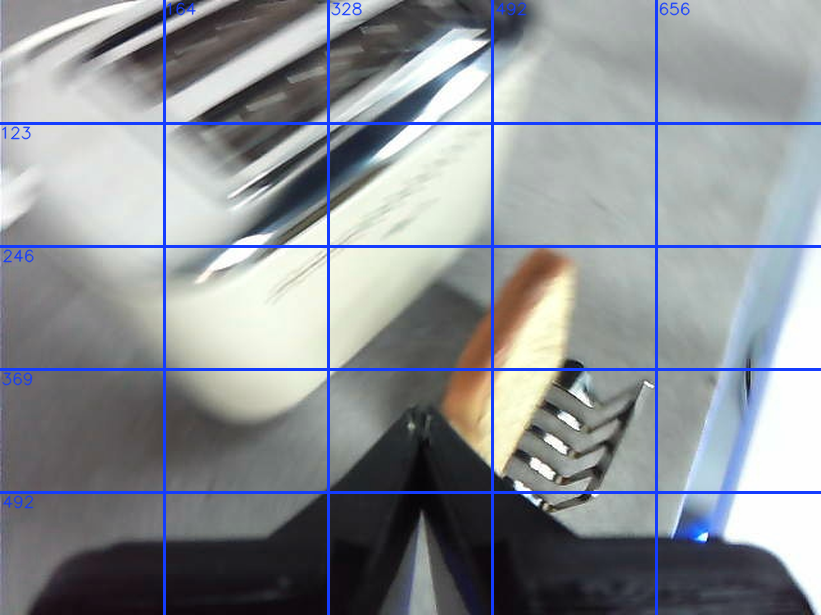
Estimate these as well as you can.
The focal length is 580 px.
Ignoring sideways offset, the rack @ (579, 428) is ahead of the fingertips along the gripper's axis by 0.224 m.
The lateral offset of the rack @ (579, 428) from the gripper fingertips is 0.103 m to the right.
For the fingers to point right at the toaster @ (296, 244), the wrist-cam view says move up.
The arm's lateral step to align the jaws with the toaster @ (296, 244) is 0.052 m to the left.
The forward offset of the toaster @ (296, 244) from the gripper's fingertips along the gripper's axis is 0.126 m.
